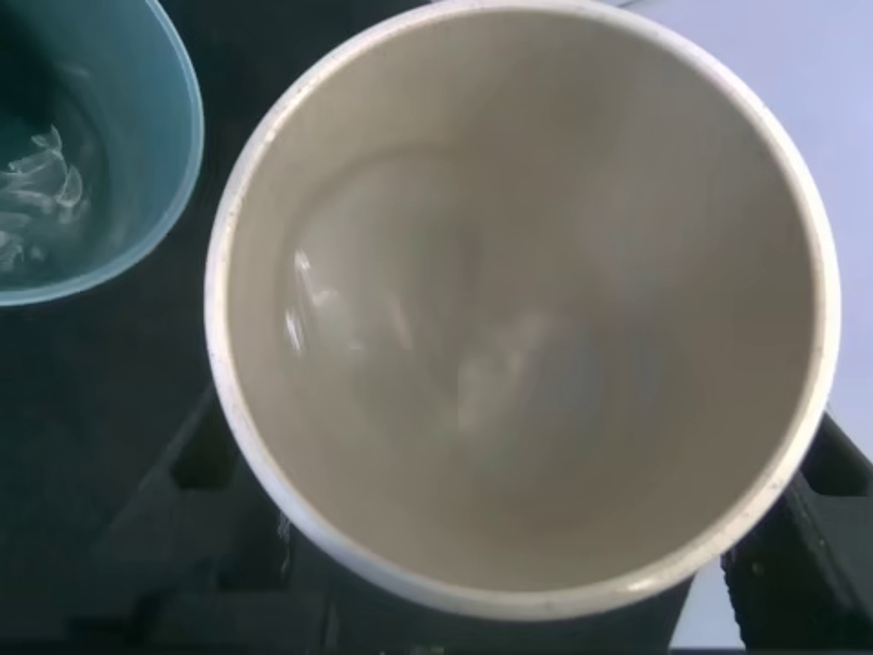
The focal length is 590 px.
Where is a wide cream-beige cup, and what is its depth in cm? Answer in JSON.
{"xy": [524, 299], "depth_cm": 12.4}
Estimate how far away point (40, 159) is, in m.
0.18
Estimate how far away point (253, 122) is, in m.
0.23
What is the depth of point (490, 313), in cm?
12.4
